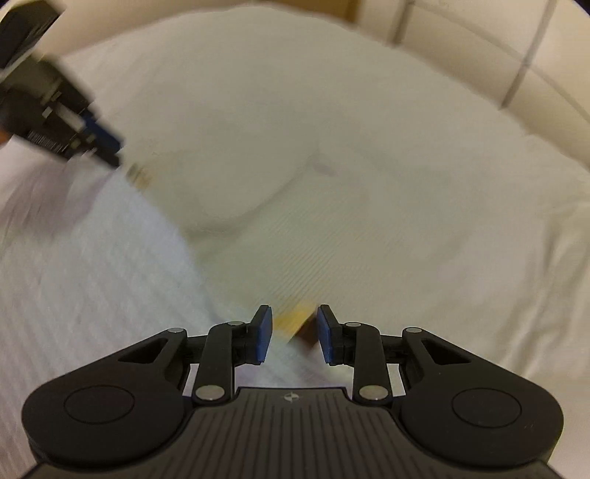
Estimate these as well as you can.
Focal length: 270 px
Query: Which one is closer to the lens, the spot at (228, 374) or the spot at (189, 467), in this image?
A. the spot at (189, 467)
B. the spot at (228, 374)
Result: A. the spot at (189, 467)
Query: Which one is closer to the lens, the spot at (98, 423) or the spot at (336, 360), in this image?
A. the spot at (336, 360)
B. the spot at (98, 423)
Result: B. the spot at (98, 423)
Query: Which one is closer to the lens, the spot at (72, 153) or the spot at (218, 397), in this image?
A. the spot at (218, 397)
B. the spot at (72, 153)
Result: A. the spot at (218, 397)
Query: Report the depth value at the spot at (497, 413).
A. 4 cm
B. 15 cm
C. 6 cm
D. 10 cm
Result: A. 4 cm
